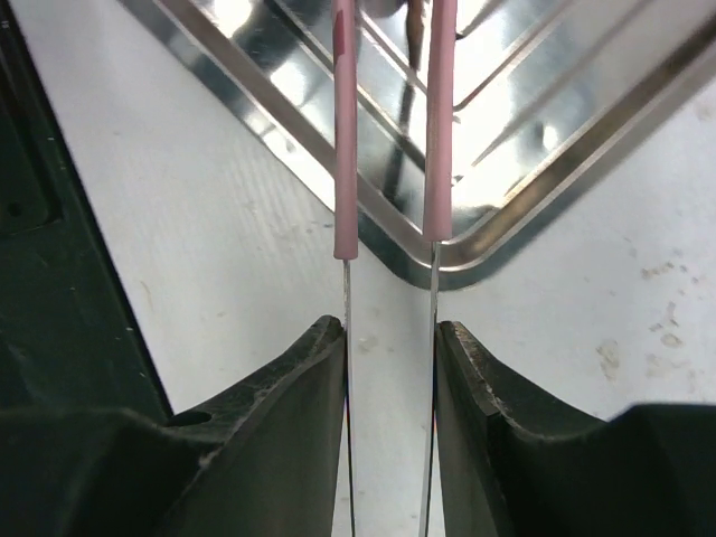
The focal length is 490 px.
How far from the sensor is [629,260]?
0.224 meters

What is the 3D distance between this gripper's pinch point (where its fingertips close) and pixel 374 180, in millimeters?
95

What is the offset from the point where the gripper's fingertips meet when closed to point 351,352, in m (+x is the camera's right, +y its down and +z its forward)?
(-0.013, 0.025, 0.098)

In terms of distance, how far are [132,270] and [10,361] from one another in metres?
0.081

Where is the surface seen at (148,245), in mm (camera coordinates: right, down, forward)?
(-100, -11, 241)

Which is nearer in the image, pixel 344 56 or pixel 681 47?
pixel 344 56

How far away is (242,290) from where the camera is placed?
0.243 metres

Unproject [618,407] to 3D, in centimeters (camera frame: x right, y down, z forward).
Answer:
(13.7, 7.3, 24.3)

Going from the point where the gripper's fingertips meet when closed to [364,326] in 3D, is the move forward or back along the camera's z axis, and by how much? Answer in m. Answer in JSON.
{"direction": "forward", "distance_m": 0.093}

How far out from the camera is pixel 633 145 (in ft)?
0.667

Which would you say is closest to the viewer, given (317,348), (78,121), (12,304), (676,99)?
(317,348)

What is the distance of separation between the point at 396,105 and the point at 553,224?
0.299 feet

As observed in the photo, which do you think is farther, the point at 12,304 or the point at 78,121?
the point at 12,304

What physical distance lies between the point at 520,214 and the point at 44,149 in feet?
0.719

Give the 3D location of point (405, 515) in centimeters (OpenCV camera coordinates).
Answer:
(2.7, 13.7, 26.8)

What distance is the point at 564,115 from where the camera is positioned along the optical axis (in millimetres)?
210

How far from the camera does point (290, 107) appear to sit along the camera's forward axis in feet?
0.715

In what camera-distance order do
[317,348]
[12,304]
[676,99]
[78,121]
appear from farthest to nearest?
[12,304] → [78,121] → [676,99] → [317,348]

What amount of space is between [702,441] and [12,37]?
0.918 ft

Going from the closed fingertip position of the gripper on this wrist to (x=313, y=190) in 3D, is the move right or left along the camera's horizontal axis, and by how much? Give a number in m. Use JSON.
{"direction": "left", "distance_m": 0.029}

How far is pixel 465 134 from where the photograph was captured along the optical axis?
0.216 meters

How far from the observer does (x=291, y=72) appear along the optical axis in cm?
21.5

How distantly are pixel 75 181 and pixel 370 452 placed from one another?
19.7 centimetres

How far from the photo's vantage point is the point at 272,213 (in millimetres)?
232

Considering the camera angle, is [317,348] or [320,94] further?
[320,94]

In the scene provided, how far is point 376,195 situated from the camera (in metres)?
0.224
